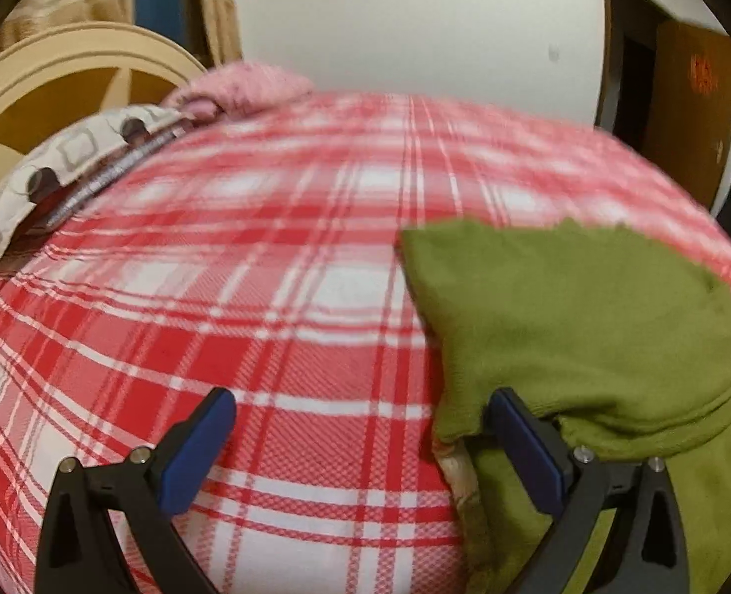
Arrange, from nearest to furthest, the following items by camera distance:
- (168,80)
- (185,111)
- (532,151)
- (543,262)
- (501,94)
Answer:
(543,262)
(532,151)
(185,111)
(168,80)
(501,94)

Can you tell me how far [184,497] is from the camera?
0.062 metres

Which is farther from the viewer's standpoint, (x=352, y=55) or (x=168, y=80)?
(x=352, y=55)

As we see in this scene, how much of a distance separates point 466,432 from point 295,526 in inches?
2.99

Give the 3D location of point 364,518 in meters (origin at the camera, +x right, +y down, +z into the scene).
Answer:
(0.000, 0.084, 0.093)

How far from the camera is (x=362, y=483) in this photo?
0.104m

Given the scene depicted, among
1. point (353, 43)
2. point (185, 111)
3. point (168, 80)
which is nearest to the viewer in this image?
point (185, 111)

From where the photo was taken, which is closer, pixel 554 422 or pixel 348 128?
pixel 554 422

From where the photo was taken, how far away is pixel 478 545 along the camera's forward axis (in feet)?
0.256

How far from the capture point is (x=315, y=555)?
81 mm

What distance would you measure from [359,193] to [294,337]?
0.179m

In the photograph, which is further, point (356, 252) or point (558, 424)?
point (356, 252)

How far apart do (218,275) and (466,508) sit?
0.206m

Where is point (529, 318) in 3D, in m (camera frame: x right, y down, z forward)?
(0.088, 0.011, 0.146)

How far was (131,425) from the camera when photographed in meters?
0.113

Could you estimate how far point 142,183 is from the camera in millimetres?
372

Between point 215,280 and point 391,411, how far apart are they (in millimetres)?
150

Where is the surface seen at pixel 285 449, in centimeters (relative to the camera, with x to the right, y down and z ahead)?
(-3.4, 6.5, 11.4)

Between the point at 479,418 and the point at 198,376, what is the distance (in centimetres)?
13.8

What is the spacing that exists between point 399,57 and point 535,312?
1818 millimetres

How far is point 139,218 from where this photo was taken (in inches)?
11.13

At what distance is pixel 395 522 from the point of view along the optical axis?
0.092 meters

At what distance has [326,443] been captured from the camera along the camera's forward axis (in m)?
0.117
